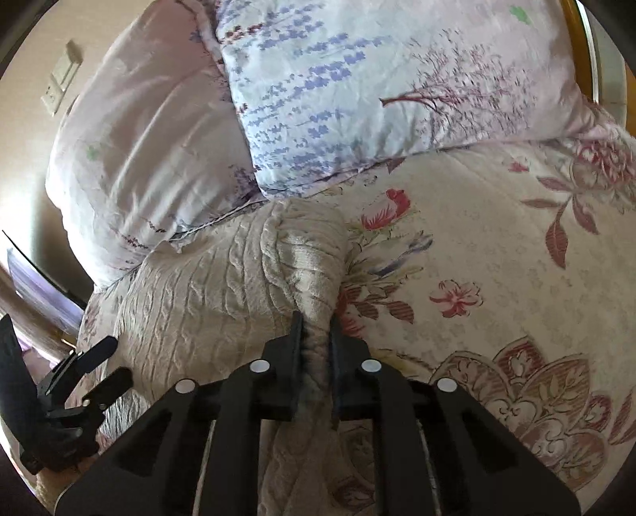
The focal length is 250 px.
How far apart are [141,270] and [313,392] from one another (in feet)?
0.744

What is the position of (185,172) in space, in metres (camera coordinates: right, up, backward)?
(-0.155, 0.100, -0.246)

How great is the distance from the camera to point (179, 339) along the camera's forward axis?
12.6cm

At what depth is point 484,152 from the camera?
170 millimetres

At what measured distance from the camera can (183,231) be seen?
0.305 metres

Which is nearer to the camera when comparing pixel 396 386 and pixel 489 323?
pixel 396 386

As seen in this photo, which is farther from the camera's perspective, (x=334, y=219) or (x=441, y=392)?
(x=334, y=219)

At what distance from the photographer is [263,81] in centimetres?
17.8

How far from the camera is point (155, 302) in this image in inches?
6.20

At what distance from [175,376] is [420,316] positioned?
0.477ft

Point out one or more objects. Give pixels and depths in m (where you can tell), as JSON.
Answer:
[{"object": "sweater", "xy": [223, 286], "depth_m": 0.139}, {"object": "wall switch", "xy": [60, 83]}]

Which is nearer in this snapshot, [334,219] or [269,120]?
[334,219]

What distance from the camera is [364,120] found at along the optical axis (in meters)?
0.172

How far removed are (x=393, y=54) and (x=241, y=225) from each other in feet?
0.589

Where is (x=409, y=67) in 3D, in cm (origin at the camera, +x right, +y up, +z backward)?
(7.0, 14.4, -13.4)

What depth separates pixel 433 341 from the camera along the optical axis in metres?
0.114

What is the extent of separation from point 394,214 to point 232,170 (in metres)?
0.188

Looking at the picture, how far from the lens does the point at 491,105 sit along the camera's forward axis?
5.08 inches
